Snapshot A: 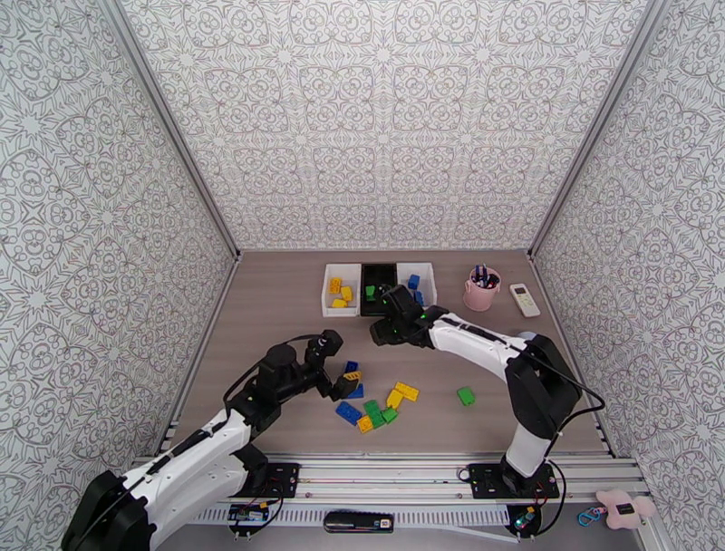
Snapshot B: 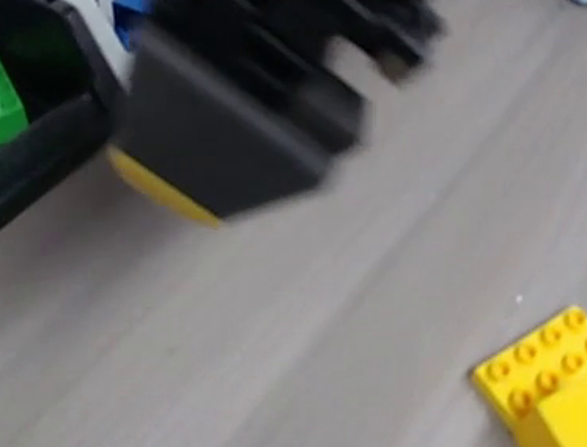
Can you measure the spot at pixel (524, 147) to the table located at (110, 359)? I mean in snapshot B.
It's about 25.3 centimetres.
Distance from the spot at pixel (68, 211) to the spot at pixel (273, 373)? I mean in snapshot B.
They're about 13.7 centimetres apart.
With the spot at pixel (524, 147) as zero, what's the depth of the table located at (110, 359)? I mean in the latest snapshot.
Depth difference is -9.2 centimetres.
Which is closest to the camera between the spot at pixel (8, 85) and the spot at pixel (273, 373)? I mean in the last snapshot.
Should be the spot at pixel (273, 373).
